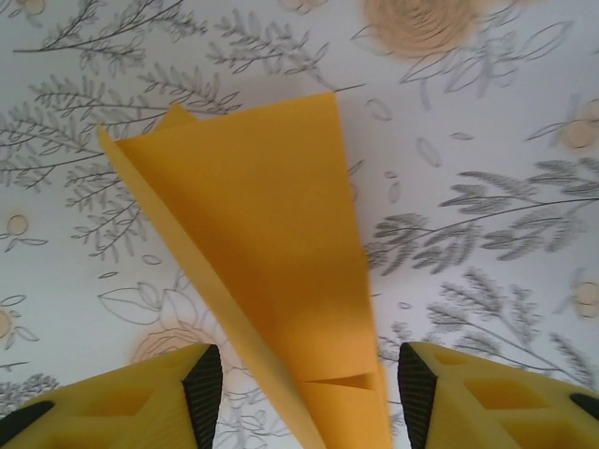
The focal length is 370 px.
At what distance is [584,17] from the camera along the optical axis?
0.438ft

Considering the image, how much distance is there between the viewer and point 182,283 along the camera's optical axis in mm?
144

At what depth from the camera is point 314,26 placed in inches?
5.45

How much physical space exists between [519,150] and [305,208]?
0.08 m

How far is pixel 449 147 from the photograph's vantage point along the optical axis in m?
0.14

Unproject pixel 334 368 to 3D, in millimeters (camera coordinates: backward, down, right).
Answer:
(-137, 54, 12)

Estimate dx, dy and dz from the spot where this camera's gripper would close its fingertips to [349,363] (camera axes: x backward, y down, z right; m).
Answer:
(-0.044, 0.018, 0.016)

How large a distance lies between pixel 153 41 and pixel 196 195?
0.07 m

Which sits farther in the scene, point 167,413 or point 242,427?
point 242,427

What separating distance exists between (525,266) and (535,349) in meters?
0.03

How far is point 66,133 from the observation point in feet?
0.47

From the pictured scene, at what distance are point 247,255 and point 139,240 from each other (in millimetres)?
46

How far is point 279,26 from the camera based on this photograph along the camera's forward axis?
0.14 m

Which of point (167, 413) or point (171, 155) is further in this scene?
point (171, 155)

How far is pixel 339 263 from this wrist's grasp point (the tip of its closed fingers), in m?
0.05

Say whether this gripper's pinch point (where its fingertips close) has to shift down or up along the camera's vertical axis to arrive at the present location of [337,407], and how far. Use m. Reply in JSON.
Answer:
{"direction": "down", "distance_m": 0.035}

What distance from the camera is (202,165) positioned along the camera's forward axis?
13.0 centimetres

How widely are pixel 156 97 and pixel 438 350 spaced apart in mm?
132

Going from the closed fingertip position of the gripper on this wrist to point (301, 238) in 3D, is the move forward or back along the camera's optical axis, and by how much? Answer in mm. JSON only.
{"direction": "forward", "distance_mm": 40}

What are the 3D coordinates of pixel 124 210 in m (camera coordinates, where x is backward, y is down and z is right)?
(-0.144, -0.006, -0.071)

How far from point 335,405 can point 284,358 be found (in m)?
0.03

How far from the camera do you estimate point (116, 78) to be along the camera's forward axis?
0.14 meters

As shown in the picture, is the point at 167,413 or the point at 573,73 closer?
the point at 167,413

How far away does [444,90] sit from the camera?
137mm

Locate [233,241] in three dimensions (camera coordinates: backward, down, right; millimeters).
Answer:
(-134, 6, -25)
